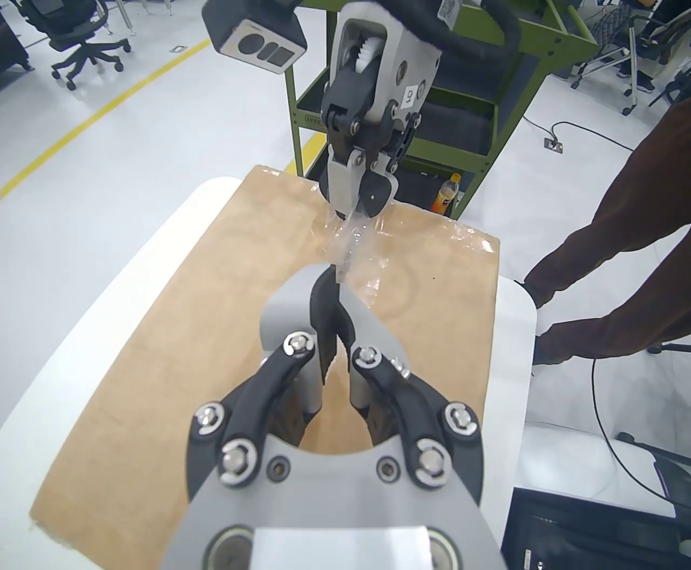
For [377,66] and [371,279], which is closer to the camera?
[377,66]

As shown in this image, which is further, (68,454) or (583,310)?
(583,310)

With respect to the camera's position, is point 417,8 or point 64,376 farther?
point 64,376

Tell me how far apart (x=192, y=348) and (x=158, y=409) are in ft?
0.136

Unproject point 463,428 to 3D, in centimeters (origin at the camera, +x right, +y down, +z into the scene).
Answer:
(3.5, 3.8, 6.9)

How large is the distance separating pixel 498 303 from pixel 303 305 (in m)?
0.381

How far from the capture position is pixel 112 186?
1.320m

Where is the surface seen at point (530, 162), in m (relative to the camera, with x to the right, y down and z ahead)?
(1.147, -0.743, 1.453)

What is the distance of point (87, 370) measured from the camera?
0.312m

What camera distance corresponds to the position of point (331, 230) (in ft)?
0.739

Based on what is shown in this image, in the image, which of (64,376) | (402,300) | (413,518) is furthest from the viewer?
(64,376)

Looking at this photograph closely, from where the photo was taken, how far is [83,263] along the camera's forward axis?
110.4 cm

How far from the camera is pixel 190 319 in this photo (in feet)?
0.600

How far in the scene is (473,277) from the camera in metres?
0.211

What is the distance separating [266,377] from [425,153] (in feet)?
2.961

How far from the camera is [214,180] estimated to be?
1.510 feet

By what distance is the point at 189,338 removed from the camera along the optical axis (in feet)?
0.582

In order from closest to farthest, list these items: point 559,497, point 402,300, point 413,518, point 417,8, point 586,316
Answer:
1. point 413,518
2. point 417,8
3. point 402,300
4. point 559,497
5. point 586,316

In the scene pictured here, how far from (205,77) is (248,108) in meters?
0.581

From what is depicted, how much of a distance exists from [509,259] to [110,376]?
4.509 feet

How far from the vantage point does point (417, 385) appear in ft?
0.277

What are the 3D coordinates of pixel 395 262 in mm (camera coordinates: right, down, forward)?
(50, -21, 215)

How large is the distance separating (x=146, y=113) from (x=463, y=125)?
196.4 cm
